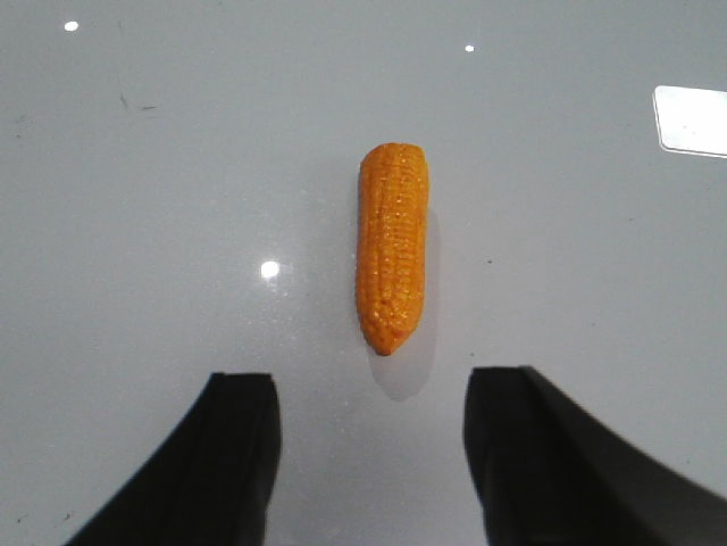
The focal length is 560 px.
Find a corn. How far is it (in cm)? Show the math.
Pixel: (393, 245)
Opposite edges: (356, 248), (425, 250)
Span in the image = sqrt((425 - 356)^2 + (250 - 248)^2) = 69 px
Actual span: about 3.9 cm
Distance from the camera = focal length * actual span / span in the image = 560 * 3.9 / 69 = 31.7 cm
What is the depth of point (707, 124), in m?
0.41
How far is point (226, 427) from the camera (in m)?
0.09
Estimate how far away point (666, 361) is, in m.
0.31
